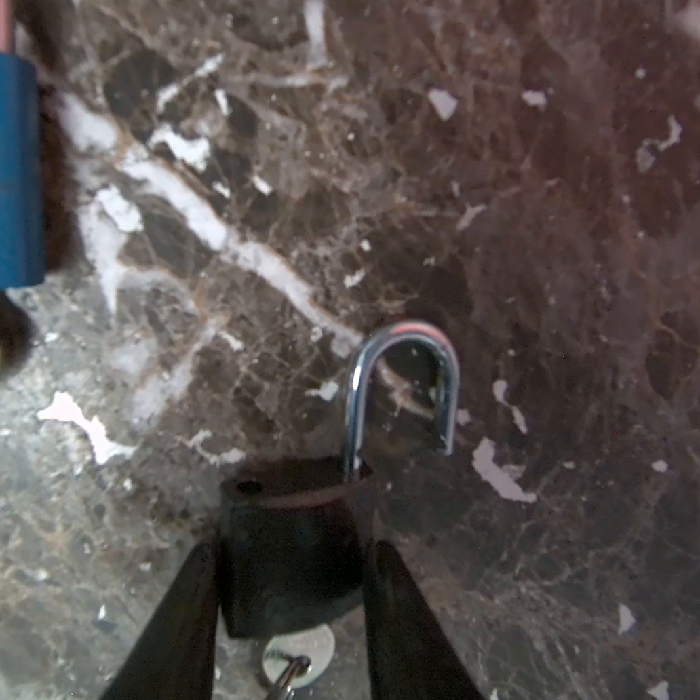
Would 'it's to the left of the shackle seen at 410,331' be a correct hint for locating the key seen at 300,663 in this photo?
Answer: yes
In a mirrored copy of this image, which would be further left, the key seen at 300,663 or the shackle seen at 410,331?
Answer: the shackle
